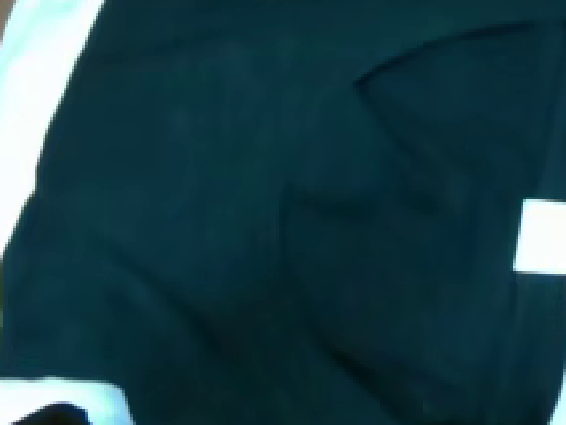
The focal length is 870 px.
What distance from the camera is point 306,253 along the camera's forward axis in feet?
1.037

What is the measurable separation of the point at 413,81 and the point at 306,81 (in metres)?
0.040

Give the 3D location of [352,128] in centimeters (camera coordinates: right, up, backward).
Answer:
(2.6, 3.1, -32.1)

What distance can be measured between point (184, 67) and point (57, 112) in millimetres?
51

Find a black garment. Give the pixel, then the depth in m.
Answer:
(322, 200), 0.318 m

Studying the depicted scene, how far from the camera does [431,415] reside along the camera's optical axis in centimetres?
31.0

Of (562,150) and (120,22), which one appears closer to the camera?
(562,150)

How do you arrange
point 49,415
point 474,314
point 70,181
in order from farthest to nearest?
1. point 70,181
2. point 474,314
3. point 49,415

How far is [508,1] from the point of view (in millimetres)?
317

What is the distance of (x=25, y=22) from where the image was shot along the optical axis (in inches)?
16.06

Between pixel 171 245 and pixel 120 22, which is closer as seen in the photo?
pixel 171 245

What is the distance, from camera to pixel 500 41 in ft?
1.050

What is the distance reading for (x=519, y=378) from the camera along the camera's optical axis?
1.011ft

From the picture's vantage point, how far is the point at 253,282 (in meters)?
0.317

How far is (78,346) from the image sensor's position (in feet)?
1.128

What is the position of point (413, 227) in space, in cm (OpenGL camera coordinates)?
(4.8, -0.5, -31.6)

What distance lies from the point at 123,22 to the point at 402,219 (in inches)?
5.10
